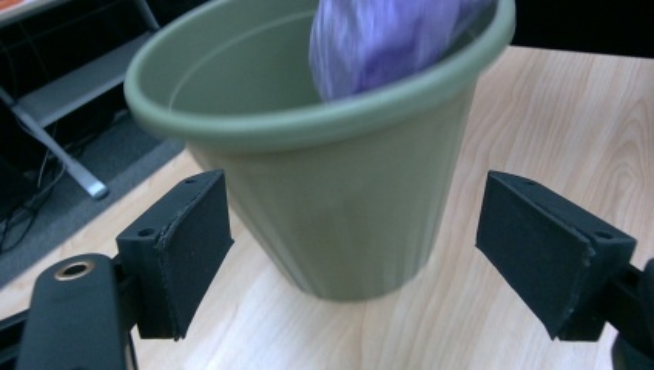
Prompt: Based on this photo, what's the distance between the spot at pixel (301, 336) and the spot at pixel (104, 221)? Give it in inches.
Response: 11.8 inches.

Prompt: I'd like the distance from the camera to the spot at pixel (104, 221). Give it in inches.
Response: 16.0 inches.

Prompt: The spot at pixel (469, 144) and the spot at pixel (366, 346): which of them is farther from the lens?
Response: The spot at pixel (469, 144).

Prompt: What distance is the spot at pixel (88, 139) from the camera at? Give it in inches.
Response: 72.6 inches.

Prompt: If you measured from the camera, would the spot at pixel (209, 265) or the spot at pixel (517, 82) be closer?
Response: The spot at pixel (209, 265).

